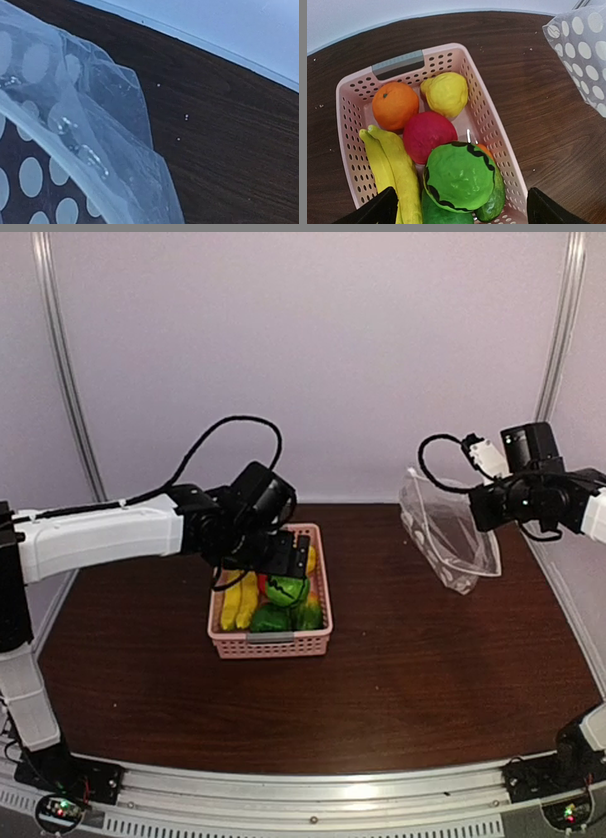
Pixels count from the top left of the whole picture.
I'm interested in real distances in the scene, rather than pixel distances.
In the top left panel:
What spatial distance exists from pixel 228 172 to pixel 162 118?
0.114 metres

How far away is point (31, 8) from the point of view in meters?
0.438

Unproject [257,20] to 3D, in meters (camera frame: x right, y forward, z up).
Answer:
(0.165, 0.437, 0.139)

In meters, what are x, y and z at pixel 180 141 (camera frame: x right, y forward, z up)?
(0.040, 0.396, -0.037)

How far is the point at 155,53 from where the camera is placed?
0.453 metres

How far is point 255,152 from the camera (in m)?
0.417

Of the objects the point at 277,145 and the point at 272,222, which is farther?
the point at 277,145

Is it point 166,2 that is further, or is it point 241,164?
point 166,2

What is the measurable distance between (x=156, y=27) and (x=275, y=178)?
0.293 metres

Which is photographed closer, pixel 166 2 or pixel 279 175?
pixel 279 175

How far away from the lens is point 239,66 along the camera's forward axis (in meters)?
0.485

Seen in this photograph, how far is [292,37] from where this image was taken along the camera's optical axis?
0.441 meters

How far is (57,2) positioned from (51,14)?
0.092 feet

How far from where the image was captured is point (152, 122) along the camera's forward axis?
398 millimetres

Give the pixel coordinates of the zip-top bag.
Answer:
[46,190]

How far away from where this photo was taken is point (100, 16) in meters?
0.461

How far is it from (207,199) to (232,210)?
37 mm

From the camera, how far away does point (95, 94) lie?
0.872 ft
